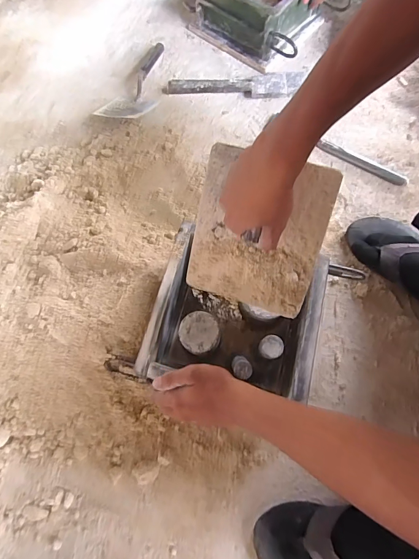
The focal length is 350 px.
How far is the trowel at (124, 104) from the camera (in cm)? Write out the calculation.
Endpoints: (162, 43), (97, 116)
Physical size ≈ 23.2 cm
Size in pixels = √((162 − 97)² + (116 − 43)²) = 98 px
Depth = focal length × physical size / size in pixels = 350 × 23.2 / 98 = 82.9 cm
